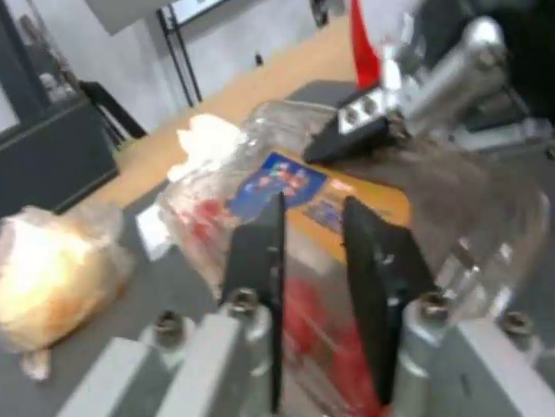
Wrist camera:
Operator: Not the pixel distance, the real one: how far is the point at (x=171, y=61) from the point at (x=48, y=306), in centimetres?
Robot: 282.4
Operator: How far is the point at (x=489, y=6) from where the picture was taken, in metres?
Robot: 0.130
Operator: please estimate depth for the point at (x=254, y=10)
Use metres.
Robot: 3.141
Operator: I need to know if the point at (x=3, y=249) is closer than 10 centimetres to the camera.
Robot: nope
